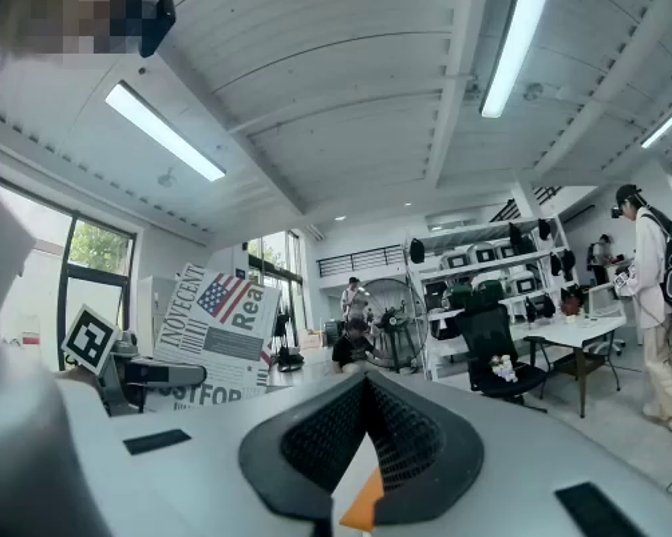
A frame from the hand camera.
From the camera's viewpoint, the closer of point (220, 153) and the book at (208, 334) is the book at (208, 334).
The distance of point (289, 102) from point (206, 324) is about 6 feet.
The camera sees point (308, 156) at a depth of 7 feet.
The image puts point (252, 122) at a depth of 5 feet.
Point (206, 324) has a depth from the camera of 1 foot.
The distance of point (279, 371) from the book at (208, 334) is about 14 feet.
